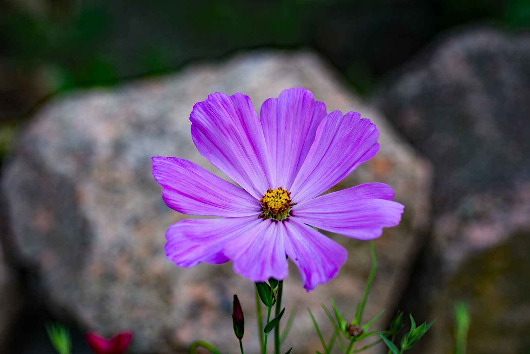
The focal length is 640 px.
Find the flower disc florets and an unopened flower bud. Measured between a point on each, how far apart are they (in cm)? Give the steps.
Flower disc florets: at (276, 204), depth ≈ 19.7 cm
Unopened flower bud: at (238, 319), depth ≈ 17.7 cm
Difference across the image ≈ 3.3 cm
Depth difference = 19.7 - 17.7 = 2.0 cm
Straight-line distance = √(difference across the image² + depth difference²) = √(3.3² + 2.0²) = 3.9 cm
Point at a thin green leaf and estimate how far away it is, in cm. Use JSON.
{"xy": [368, 283], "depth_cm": 20.2}
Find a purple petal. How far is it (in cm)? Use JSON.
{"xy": [352, 210], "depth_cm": 18.1}
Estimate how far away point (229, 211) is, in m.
0.194
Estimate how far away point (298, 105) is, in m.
0.196
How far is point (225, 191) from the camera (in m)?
0.199
